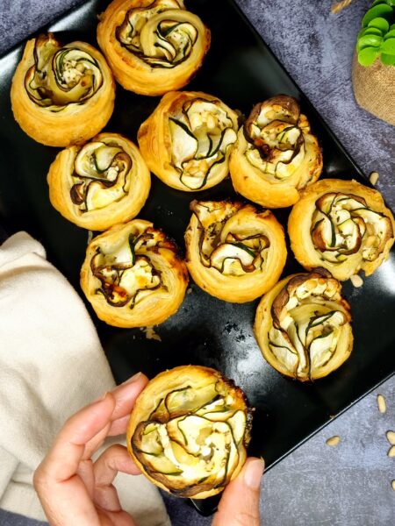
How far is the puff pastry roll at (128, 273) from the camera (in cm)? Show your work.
Opposite edges: (79, 274), (188, 275)
Real size: about 7.1 cm
Size in pixels = sqrt((188 - 79)^2 + (275 - 274)^2) = 109 px
Focal length: about 400 px
Distance = focal length * real size / size in pixels = 400 * 7.1 / 109 = 26.1 cm
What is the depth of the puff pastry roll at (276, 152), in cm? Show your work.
Opposite edges: (277, 95), (276, 208)
Real size: about 7.7 cm
Size in pixels = sqrt((277 - 276)^2 + (208 - 95)^2) = 113 px
Distance = focal length * real size / size in pixels = 400 * 7.7 / 113 = 27.3 cm
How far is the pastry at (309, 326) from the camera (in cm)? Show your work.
Opposite edges: (303, 272), (303, 382)
Real size: about 7.1 cm
Size in pixels = 382 - 272 = 110 px
Distance = focal length * real size / size in pixels = 400 * 7.1 / 110 = 25.8 cm
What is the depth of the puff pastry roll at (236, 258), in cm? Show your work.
Opposite edges: (186, 252), (287, 252)
Real size: about 6.7 cm
Size in pixels = 287 - 186 = 101 px
Distance = focal length * real size / size in pixels = 400 * 6.7 / 101 = 26.5 cm
